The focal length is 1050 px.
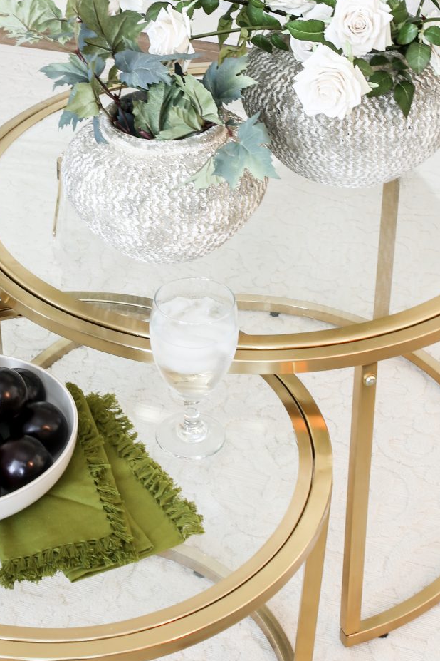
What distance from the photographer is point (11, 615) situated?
89cm

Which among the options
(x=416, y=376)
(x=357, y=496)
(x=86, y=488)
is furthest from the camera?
(x=416, y=376)

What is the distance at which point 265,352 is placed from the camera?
1081mm

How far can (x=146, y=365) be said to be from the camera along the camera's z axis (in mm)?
1143

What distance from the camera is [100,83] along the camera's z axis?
1.04 metres

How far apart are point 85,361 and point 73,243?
14 cm

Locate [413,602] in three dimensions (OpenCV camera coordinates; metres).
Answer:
(0.26, 0.36, 1.38)

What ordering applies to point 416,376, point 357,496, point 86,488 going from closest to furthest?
point 86,488, point 357,496, point 416,376

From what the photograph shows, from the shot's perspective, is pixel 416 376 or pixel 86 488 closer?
pixel 86 488

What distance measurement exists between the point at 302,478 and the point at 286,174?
0.40 metres

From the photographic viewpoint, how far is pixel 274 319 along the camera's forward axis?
114 centimetres

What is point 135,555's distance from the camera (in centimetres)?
95

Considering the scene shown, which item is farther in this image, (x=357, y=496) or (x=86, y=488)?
(x=357, y=496)

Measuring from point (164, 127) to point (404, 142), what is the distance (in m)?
0.26

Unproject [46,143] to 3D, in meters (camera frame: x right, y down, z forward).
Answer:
(-0.23, -0.25, 1.39)

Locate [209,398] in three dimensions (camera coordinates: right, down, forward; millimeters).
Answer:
(-11, 71, 1088)

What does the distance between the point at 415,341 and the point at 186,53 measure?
0.38 metres

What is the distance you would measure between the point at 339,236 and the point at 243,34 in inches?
10.1

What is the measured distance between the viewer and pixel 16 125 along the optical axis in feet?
4.69

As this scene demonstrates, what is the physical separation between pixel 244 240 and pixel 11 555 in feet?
1.53

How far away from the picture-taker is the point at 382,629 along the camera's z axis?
136 cm

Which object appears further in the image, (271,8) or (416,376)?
(416,376)

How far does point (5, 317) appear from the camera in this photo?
1.24 metres
